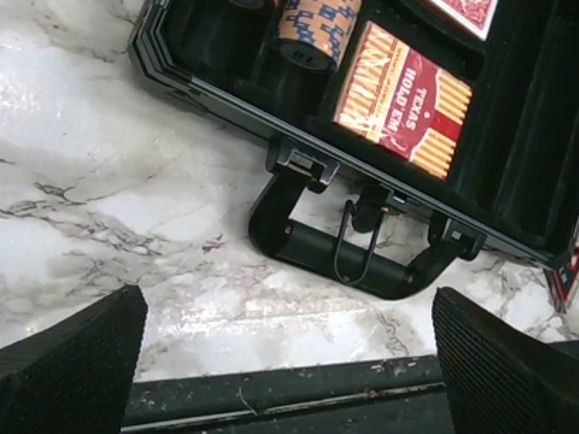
how much further is the point at <13, 264> than the point at <80, 397> from the cam
No need to be exact.

About 17 centimetres.

how much further is the point at <365, 413> than the point at <180, 412> from the cam
No need to be exact.

About 6 centimetres.

From where this photo was taken, how far away is the point at <273, 81>? No need to be exact.

About 31 centimetres.

What's the depth to the point at <263, 200>? No need to be exact.

About 30 centimetres.

I need the actual distance from the point at <80, 397> to the point at <273, 81>, not the on-screen one. No need to be exact.

About 24 centimetres.

What's the straight distance from the point at <180, 412> over to the point at <365, 413>? No need to be exact.

About 13 centimetres.

the camera and the point at <58, 90> more than 20 centimetres apart?

Yes.

Can you measure the point at <13, 264> to the point at <58, 90>? No need to be exact.

About 9 centimetres.

